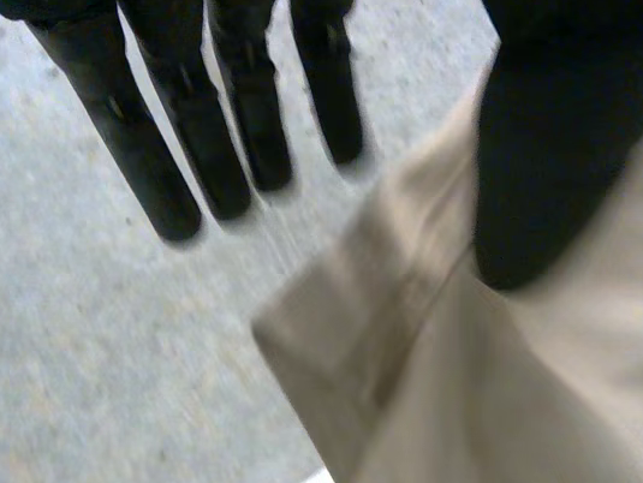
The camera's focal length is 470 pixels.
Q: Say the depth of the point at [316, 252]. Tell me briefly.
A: Around 530 mm.
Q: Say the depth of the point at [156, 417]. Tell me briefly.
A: Around 441 mm.
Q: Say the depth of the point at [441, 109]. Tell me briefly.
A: Around 632 mm.
